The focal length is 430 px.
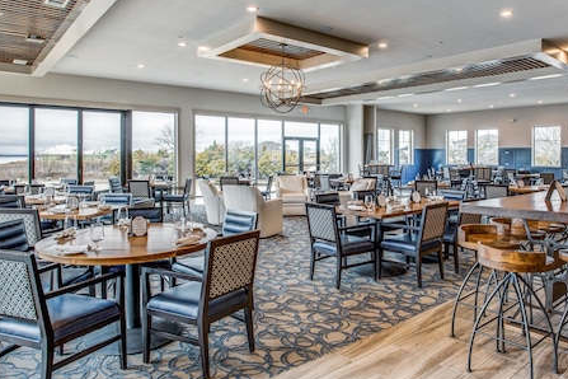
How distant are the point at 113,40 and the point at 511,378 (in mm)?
7525

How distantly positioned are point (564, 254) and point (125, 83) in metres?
11.4

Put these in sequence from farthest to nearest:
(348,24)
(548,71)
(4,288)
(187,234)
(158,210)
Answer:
1. (548,71)
2. (348,24)
3. (158,210)
4. (187,234)
5. (4,288)

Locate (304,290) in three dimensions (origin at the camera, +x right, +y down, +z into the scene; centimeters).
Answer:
(23, 107, 475)

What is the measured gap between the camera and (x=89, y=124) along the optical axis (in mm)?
11763

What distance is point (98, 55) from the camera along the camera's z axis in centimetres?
882

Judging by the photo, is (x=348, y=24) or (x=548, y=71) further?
(x=548, y=71)

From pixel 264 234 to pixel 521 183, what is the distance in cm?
486

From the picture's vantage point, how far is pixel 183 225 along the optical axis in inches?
144

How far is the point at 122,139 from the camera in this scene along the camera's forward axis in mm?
12250

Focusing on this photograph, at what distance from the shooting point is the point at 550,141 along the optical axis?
1632 centimetres

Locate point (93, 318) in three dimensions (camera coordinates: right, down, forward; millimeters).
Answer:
(-1182, 798, 2904)

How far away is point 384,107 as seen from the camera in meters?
17.9

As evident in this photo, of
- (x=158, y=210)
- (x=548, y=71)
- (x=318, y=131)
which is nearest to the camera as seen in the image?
(x=158, y=210)

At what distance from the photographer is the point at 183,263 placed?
381 cm

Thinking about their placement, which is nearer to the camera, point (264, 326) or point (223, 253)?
point (223, 253)

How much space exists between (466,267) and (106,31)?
6.48 m

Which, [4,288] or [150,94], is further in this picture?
[150,94]

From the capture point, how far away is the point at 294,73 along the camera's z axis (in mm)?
9548

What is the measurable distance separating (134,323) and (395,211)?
2905 mm

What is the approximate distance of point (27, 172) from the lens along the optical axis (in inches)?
438

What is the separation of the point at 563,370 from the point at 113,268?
372 cm

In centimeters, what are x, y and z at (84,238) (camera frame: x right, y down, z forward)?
(-157, 38, 364)
